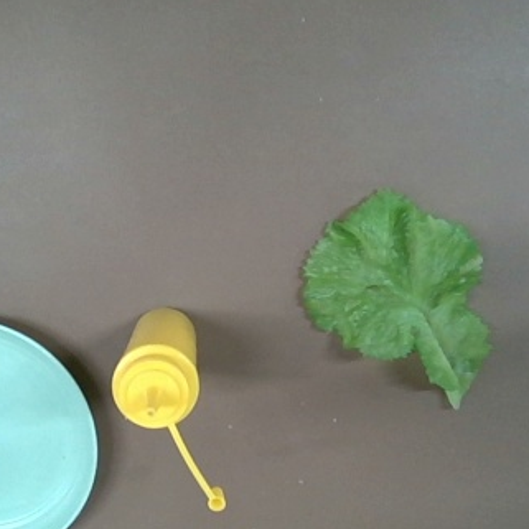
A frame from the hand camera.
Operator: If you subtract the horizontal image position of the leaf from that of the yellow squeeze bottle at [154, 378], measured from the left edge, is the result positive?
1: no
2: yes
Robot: 1: no
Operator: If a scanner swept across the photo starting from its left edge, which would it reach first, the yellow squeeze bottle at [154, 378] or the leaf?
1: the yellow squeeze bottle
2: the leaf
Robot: 1: the yellow squeeze bottle
